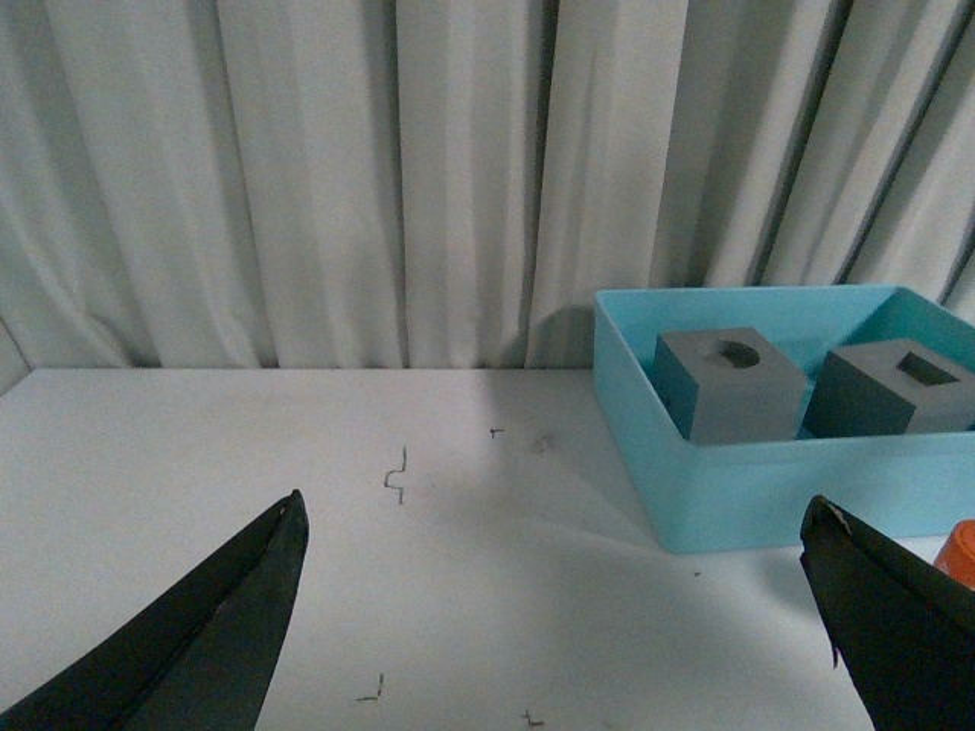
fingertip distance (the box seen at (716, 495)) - 32.9 centimetres
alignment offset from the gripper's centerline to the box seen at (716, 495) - Right 14.0 centimetres, then down 19.6 centimetres
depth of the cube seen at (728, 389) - 46.5 centimetres
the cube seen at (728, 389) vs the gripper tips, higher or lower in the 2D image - Higher
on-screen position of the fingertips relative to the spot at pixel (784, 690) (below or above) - Above
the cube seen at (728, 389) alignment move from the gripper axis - Right 17.7 centimetres, then down 17.3 centimetres
